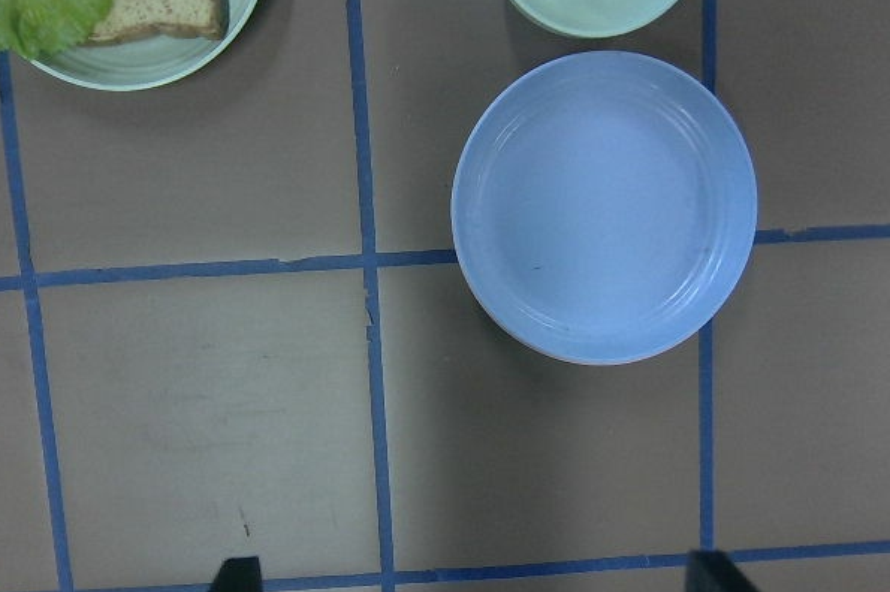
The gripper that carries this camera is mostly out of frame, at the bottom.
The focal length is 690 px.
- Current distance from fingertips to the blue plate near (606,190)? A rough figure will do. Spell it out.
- Three hundred seventy-seven millimetres.
